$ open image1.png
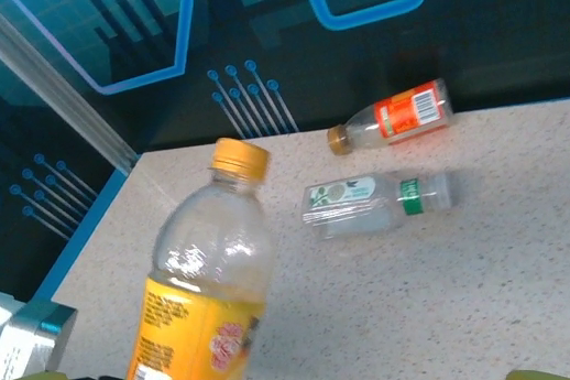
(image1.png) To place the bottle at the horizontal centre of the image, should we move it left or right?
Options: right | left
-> left
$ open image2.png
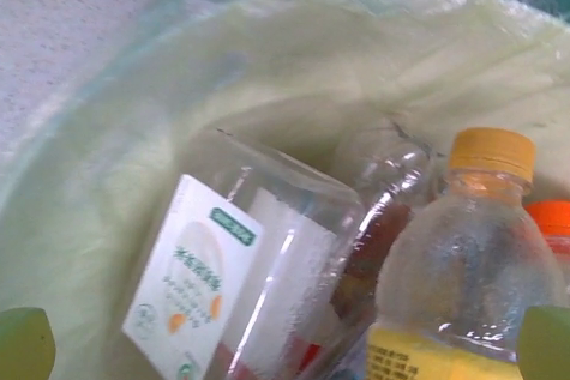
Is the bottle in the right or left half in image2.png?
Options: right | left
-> right
